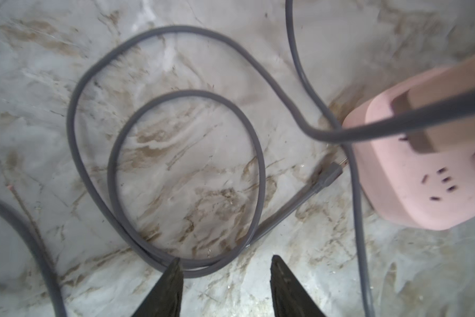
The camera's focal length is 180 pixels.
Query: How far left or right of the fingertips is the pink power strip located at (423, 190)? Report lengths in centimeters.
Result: Estimate: 13.2 cm to the right.
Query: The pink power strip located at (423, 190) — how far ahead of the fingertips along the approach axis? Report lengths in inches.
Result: Roughly 1.4 in ahead of the tips.
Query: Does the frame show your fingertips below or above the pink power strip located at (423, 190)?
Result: The fingertips appear below the pink power strip located at (423, 190) in the frame.
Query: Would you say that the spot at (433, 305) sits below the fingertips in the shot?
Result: Yes.
